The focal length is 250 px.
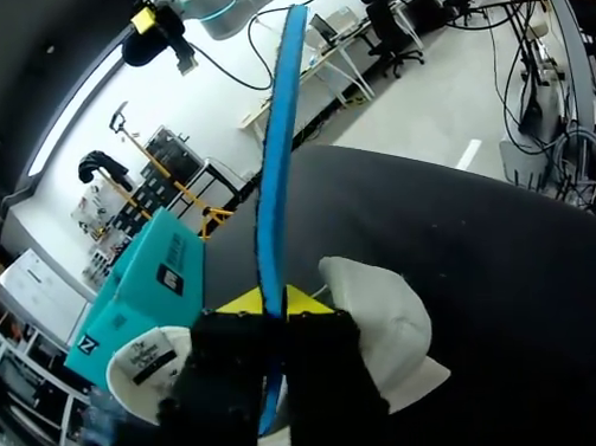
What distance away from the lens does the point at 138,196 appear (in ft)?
7.758

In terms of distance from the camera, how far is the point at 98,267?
2.522 m

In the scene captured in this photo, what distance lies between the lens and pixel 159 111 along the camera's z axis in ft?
7.909

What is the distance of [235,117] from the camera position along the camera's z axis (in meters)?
2.777

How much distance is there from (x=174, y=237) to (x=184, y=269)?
0.354 ft

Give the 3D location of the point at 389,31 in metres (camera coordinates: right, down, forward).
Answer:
(1.222, -2.316, 2.269)

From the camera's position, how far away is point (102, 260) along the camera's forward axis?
8.375 feet

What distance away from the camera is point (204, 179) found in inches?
114.44

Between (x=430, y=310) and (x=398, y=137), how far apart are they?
1.913 m

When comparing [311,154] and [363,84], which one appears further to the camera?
[363,84]

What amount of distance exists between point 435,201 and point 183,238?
0.542 metres

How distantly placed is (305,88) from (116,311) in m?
3.315

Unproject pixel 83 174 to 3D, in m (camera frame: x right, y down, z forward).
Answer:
(-2.136, -0.436, 1.782)

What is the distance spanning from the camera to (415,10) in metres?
2.546

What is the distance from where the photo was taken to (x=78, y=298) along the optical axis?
2153 millimetres

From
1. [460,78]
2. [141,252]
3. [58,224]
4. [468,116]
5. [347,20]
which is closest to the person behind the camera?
[141,252]

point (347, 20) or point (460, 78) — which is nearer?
point (460, 78)

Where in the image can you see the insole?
(270, 194)
